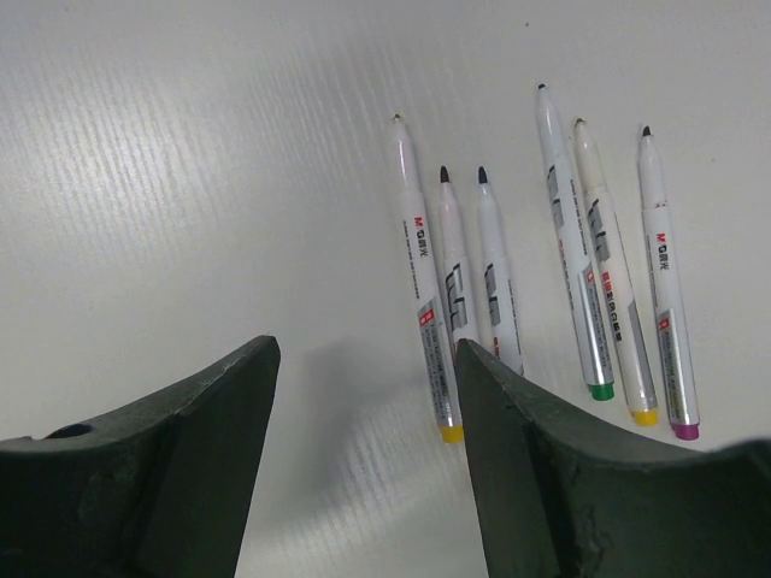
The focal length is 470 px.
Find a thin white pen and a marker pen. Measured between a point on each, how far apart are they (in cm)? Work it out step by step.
Thin white pen: pixel (507, 349), depth ~ 18.8 cm
Marker pen: pixel (437, 349), depth ~ 18.8 cm
Gap across the image ~ 2.8 cm
Depth gap = 18.8 - 18.8 = 0.0 cm
Distance = sqrt(gap across the image**2 + depth gap**2) = sqrt(2.8**2 + 0.0**2) = 2.8 cm
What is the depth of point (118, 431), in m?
0.075
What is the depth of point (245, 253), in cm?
18.0
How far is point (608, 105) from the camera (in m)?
0.191
